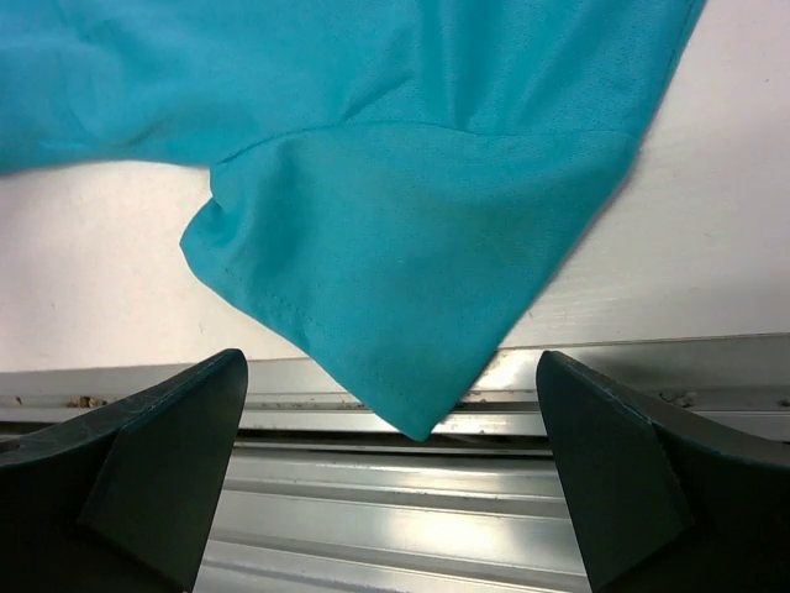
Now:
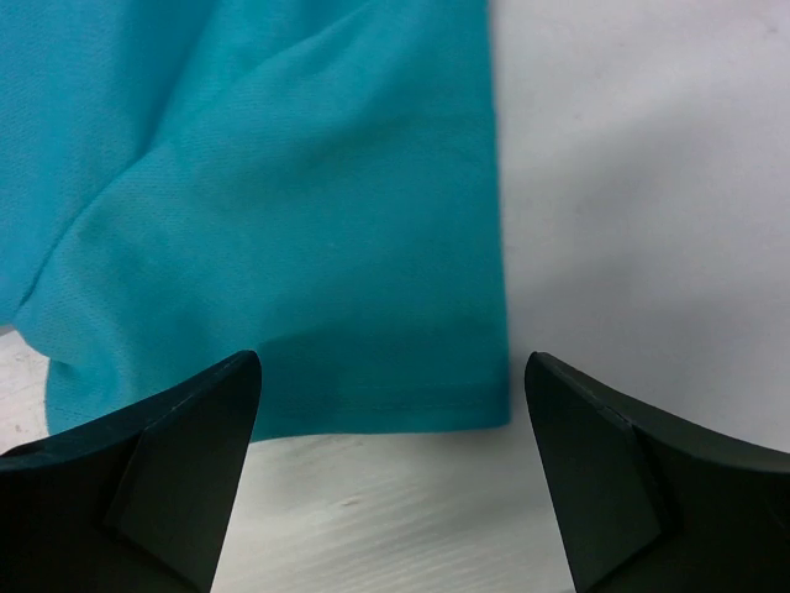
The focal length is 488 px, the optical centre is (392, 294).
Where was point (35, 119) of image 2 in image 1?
out of view
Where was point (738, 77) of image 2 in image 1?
out of view
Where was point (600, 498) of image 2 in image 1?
on the gripper
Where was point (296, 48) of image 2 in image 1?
out of view
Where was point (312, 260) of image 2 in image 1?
out of view
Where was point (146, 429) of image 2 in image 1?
on the gripper
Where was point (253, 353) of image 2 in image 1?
on the gripper
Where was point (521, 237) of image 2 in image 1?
out of view
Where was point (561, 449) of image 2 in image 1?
on the gripper
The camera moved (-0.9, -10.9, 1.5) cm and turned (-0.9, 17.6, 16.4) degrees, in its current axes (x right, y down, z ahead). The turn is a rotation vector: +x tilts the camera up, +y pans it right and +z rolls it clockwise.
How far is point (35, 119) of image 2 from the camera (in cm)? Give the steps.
Match in image 1: out of view, so can't triangulate
Estimated depth ≈ 14.3 cm
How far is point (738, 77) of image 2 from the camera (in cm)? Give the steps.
Match in image 1: out of view, so can't triangulate
Estimated depth ≈ 12.6 cm
